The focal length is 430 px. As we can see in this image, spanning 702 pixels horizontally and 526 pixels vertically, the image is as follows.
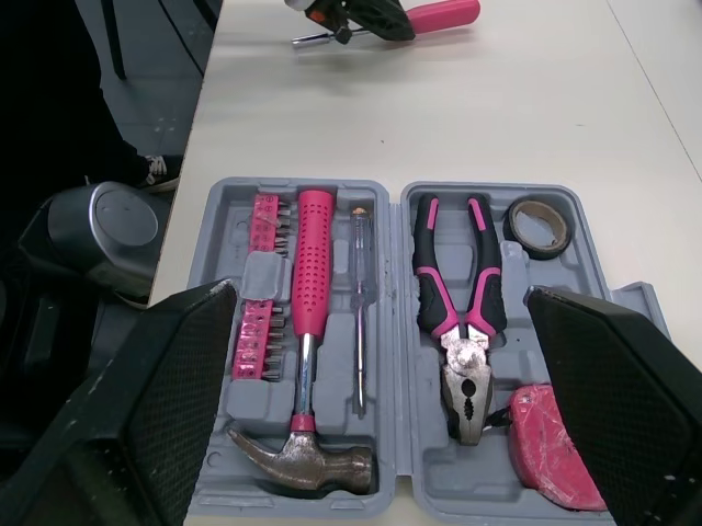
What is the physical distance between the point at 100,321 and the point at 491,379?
12.76 inches

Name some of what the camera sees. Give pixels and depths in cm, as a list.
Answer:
- tool case (396, 361): 22.5 cm

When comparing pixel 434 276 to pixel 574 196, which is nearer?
pixel 434 276

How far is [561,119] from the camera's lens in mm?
345

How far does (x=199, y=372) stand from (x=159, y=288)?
21.3 cm

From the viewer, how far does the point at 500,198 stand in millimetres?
279

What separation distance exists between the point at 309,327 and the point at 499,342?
0.106 meters

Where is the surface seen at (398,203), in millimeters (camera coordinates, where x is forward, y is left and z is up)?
(300, -32, 43)

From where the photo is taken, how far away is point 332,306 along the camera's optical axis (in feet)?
0.820

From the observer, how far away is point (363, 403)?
8.59 inches

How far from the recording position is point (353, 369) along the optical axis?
225 mm

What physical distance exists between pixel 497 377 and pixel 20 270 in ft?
1.063

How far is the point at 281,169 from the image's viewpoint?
1.037 feet

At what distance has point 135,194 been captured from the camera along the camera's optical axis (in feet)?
1.258

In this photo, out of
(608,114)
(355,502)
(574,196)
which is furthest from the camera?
(608,114)

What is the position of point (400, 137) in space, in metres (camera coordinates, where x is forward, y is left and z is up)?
(0.333, -0.038, 0.100)

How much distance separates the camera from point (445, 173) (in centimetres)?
31.4
